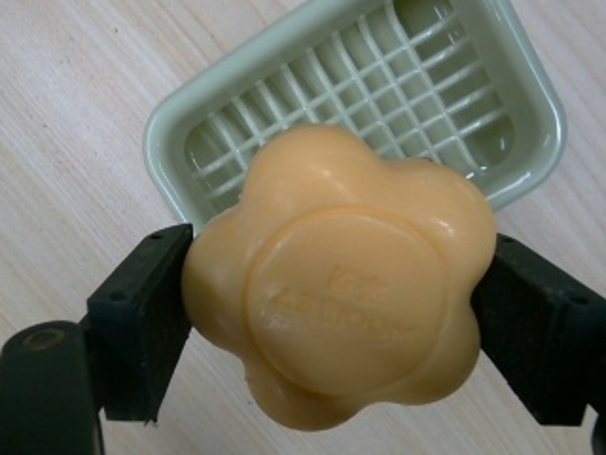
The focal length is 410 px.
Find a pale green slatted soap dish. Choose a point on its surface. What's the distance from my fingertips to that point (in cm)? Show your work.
Where the fingertips would meet: pixel (321, 251), depth ≈ 11.2 cm
Pale green slatted soap dish: pixel (415, 71), depth ≈ 14.8 cm
Forward = object depth − fingertip depth = 14.8 − 11.2 = 3.6 cm
Right of the fingertips ≈ 3.7 cm
Down from the fingertips ≈ -6.3 cm
Total distance = √(forward² + right² + down²) = √(3.6² + 3.7² + (-6.3)²) = 8.1 cm
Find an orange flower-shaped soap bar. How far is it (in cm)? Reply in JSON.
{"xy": [336, 268], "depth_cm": 7.1}
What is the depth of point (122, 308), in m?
0.07
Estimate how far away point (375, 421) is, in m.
0.18
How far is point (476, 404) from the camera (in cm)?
17.4
